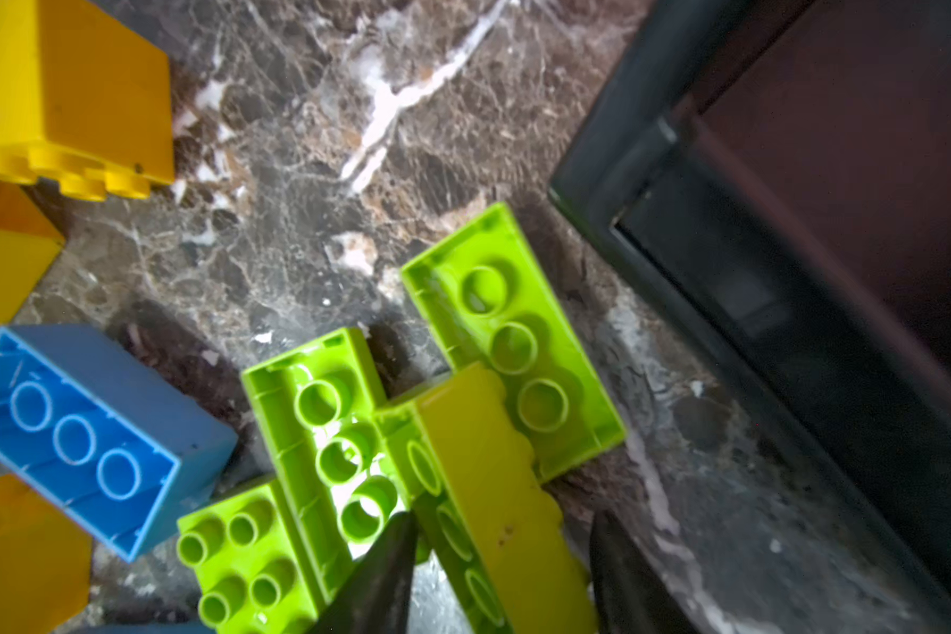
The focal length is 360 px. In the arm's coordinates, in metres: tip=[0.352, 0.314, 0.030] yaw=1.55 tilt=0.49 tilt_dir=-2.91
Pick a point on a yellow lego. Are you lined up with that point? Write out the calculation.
Yellow lego: at (80, 76)
Spot straight below the gripper: (496, 530)
Gap right in the image ≈ -0.104 m
Gap up in the image ≈ 0.111 m
Image right, in the arm's axes = (cos(yaw), sin(yaw)) = (cos(1.55), sin(1.55)) = (0.021, 1.000)
Image up, in the arm's axes = (-sin(yaw), cos(yaw)) = (-1.000, 0.021)
Move = gap right × image right + gap up × image up = -0.104 × (0.021, 1.000) + 0.111 × (-1.000, 0.021) = (-0.113, -0.102) m
New position = tip + move = (0.352, 0.314) + (-0.113, -0.102) = (0.239, 0.212) m
Length of the move = √((-0.113)² + (-0.102)²) = 0.152 m
Lined up (within 0.02 m)? 0.152 ≥ 0.02, so no
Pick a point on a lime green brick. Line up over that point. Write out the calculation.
Lime green brick: at (477, 286)
Spot straight below the gripper: (496, 530)
Gap right in the image ≈ -0.004 m
Gap up in the image ≈ 0.060 m
Image right, in the arm's axes = (cos(yaw), sin(yaw)) = (cos(1.55), sin(1.55)) = (0.021, 1.000)
Image up, in the arm's axes = (-sin(yaw), cos(yaw)) = (-1.000, 0.021)
Move = gap right × image right + gap up × image up = -0.004 × (0.021, 1.000) + 0.060 × (-1.000, 0.021) = (-0.060, -0.003) m
New position = tip + move = (0.352, 0.314) + (-0.060, -0.003) = (0.292, 0.311) m
Length of the move = √((-0.060)² + (-0.003)²) = 0.060 m
Lined up before moving (within 0.02 m)? 0.060 ≥ 0.02, so no
